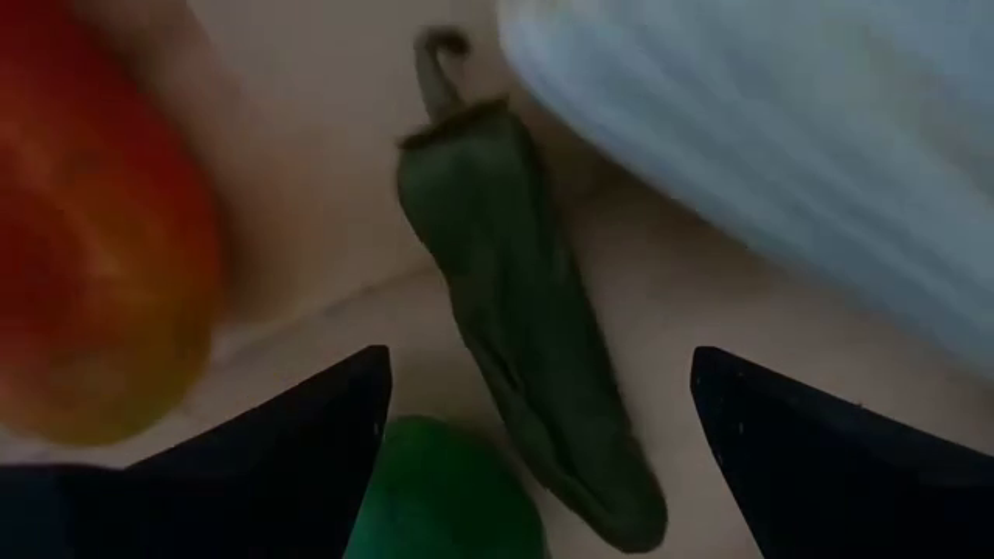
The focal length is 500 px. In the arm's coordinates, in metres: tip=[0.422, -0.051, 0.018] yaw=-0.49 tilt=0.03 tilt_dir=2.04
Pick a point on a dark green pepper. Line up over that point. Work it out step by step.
Dark green pepper: at (528, 336)
Spot straight below the gripper: (545, 355)
Offset right in the picture: about -0.004 m
Offset up in the picture: about 0.005 m
Picture right, in the arm's axes = (cos(yaw), sin(yaw)) = (cos(-0.49), sin(-0.49)) = (0.882, -0.471)
Picture up, in the arm's axes = (-sin(yaw), cos(yaw)) = (0.471, 0.882)
Move = offset right * picture right + offset up * picture up = -0.004 * (0.882, -0.471) + 0.005 * (0.471, 0.882) = (-0.001, 0.006) m
Goal = tip + move = (0.422, -0.051) + (-0.001, 0.006) = (0.421, -0.045) m
Distance to move = sqrt((-0.001)^2 + 0.006^2) = 0.006 m
Lined up before moving (within 0.02 m)? 0.006 < 0.02, so yes
